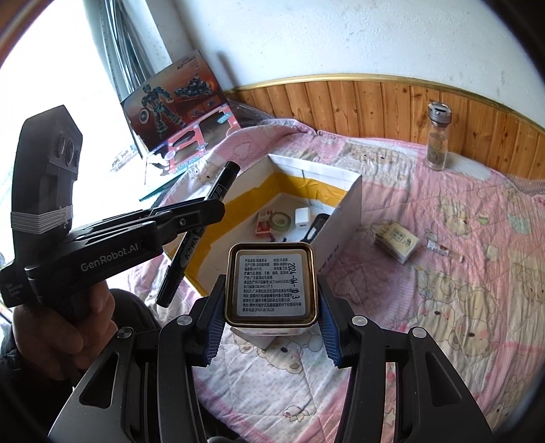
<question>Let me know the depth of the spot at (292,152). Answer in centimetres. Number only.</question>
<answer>69.1</answer>
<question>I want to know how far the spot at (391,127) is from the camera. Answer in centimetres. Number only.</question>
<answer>53.8</answer>
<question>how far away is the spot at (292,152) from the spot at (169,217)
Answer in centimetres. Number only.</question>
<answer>63.6</answer>
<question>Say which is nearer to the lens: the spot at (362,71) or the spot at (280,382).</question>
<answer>spot at (280,382)</answer>
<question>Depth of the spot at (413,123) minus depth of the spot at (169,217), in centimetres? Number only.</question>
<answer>35.4</answer>
